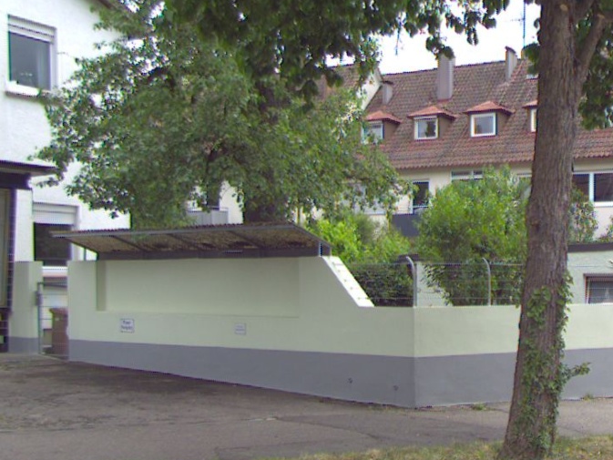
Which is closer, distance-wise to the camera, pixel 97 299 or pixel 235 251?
pixel 235 251

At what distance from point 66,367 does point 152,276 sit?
1.90 metres

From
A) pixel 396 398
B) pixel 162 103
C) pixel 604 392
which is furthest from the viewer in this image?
pixel 162 103

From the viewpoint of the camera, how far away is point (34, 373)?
1228cm

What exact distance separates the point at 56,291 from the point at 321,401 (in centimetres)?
910

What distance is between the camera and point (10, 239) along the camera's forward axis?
17569 mm

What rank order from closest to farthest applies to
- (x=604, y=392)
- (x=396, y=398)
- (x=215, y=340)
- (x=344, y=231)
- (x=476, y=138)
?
1. (x=396, y=398)
2. (x=604, y=392)
3. (x=215, y=340)
4. (x=344, y=231)
5. (x=476, y=138)

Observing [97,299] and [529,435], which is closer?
[529,435]

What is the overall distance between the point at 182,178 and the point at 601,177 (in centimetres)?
3307

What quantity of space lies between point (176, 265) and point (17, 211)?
540cm

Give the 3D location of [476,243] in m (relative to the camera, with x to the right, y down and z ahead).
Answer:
(2.44, 0.18, 12.70)

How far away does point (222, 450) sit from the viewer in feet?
26.2

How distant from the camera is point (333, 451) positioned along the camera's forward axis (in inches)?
305

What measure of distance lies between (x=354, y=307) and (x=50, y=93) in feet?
22.7

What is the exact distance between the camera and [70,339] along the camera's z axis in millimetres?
14922

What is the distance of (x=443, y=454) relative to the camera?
7.34 metres

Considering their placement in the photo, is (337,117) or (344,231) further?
(344,231)

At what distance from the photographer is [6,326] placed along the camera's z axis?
16.0m

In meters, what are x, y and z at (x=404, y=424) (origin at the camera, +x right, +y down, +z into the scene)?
(1.04, 1.96, 9.26)

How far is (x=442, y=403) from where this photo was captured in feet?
35.6

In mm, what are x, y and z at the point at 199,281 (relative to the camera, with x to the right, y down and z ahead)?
(-1530, 729, 13412)

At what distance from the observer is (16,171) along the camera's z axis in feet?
51.0

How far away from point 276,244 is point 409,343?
2.68 meters
